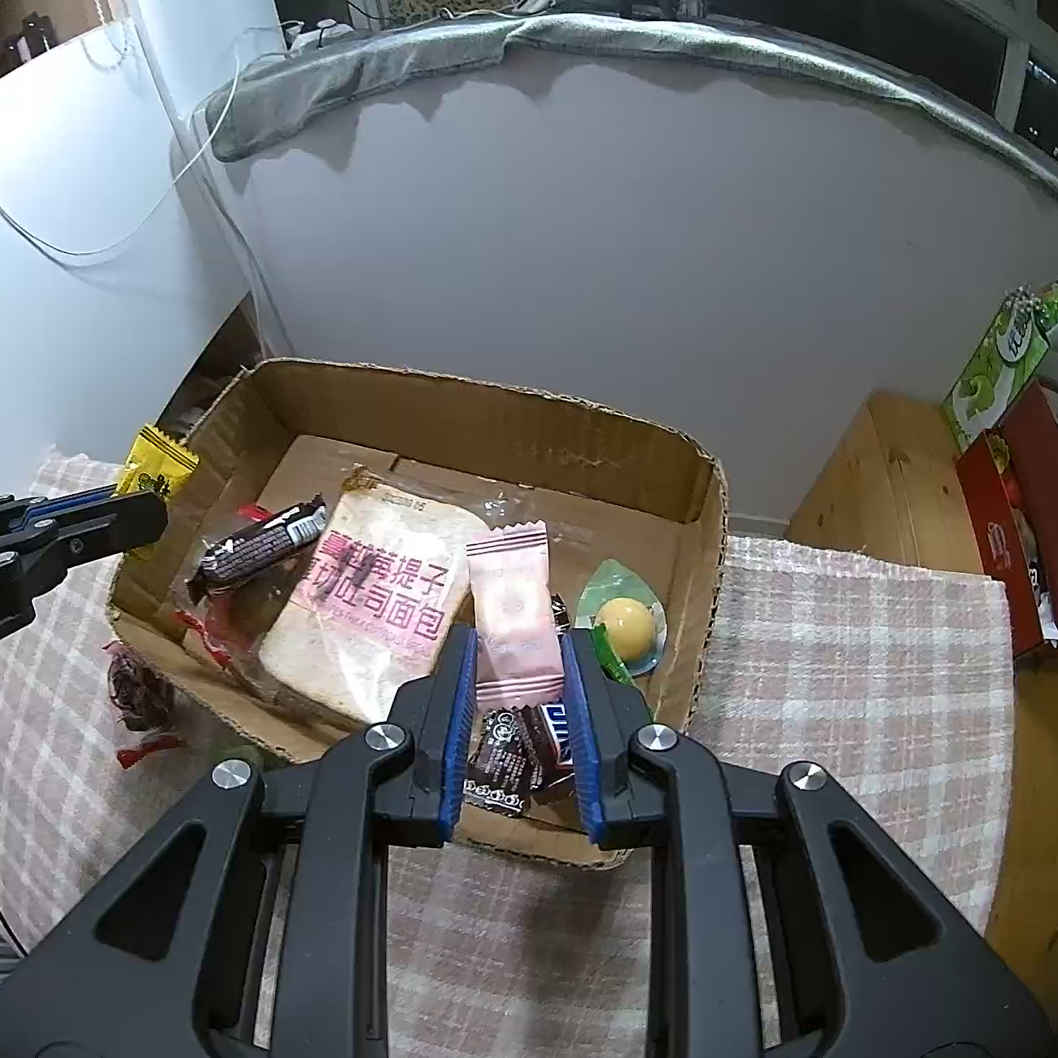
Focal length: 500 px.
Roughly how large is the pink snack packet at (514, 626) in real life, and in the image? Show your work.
Physical span: about 4.8 cm
Opposite edges: (506, 527), (521, 706)
Span in the image = sqrt((521 - 506)^2 + (706 - 527)^2) = 180 px
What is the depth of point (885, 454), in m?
0.553
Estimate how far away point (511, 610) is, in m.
0.127
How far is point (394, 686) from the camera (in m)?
0.185
